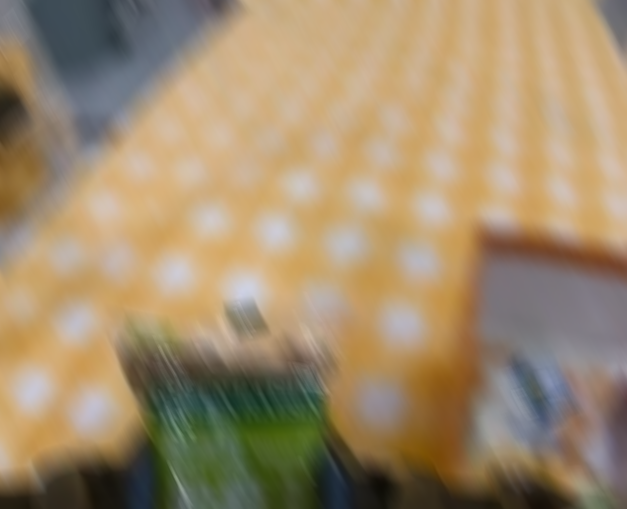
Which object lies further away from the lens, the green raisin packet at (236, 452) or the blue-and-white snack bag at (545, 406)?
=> the blue-and-white snack bag
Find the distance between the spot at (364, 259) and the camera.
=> 406 mm
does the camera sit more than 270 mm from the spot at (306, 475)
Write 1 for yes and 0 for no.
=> 0
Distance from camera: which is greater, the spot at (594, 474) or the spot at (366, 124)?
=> the spot at (366, 124)
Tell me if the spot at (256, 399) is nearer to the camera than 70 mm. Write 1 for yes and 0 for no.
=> 0
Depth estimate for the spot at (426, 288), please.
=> 385 mm
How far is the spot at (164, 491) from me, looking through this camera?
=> 107 mm
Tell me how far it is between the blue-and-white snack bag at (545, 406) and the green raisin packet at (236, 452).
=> 205 mm
